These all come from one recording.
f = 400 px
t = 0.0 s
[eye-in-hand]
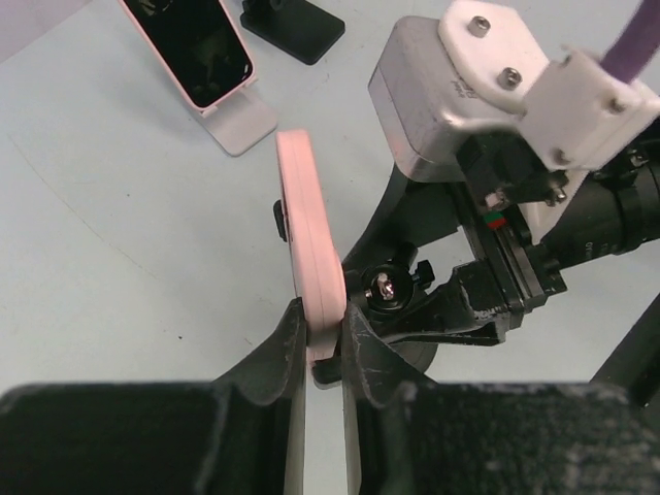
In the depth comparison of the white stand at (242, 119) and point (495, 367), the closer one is point (495, 367).
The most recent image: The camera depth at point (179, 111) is 45 centimeters.
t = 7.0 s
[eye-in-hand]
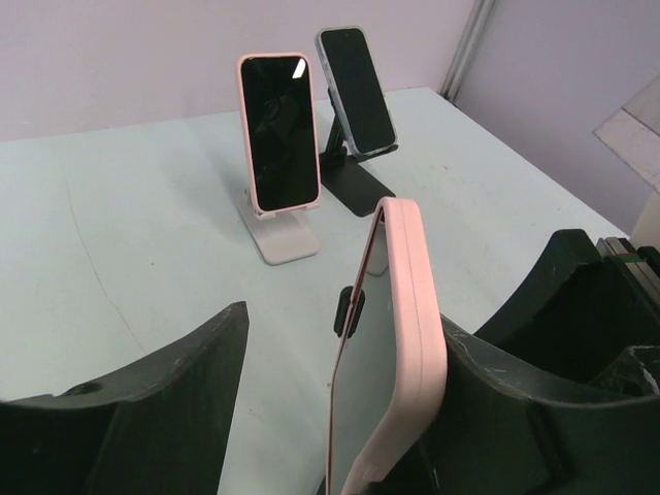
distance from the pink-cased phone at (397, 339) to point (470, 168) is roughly 61 centimeters
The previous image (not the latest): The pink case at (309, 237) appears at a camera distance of 14 centimeters.
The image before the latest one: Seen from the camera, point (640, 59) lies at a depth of 10 centimeters.
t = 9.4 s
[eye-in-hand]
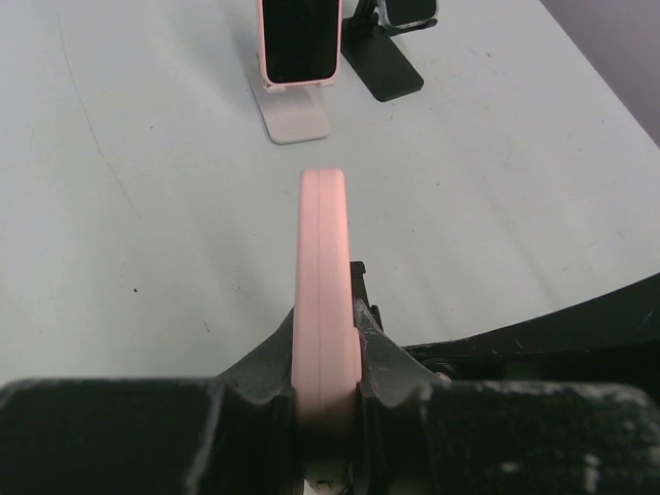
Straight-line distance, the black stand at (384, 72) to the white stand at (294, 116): 14 centimeters.
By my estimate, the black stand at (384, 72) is 48 centimeters from the camera.
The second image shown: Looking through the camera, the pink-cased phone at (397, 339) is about 9 centimeters away.
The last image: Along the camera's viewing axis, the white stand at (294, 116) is 42 centimeters out.
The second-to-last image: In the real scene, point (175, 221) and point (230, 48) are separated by 27 centimeters, point to point.
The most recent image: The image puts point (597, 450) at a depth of 3 centimeters.
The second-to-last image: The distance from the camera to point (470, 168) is 65 centimeters.
